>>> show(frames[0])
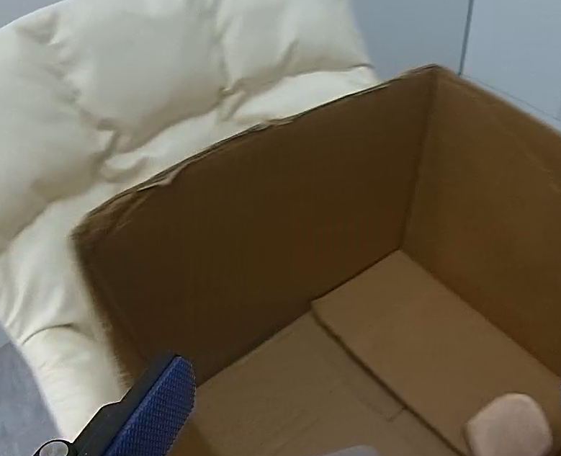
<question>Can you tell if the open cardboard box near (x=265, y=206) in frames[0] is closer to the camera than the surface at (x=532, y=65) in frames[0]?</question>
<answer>yes</answer>
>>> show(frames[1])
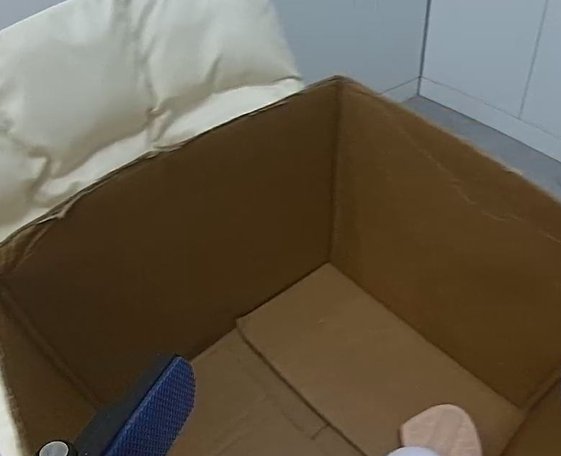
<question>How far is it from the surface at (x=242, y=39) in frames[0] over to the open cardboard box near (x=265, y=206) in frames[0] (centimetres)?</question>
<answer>approx. 24.8 cm</answer>
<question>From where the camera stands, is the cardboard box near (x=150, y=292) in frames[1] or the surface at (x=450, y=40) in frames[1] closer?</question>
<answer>the cardboard box near (x=150, y=292) in frames[1]</answer>
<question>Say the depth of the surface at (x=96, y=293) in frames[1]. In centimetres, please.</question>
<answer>approx. 28.8 cm</answer>
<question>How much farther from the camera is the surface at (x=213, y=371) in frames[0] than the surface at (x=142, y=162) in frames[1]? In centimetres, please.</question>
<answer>11.5 cm</answer>
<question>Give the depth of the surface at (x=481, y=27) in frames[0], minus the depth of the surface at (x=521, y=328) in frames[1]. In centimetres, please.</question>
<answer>103.6 cm</answer>
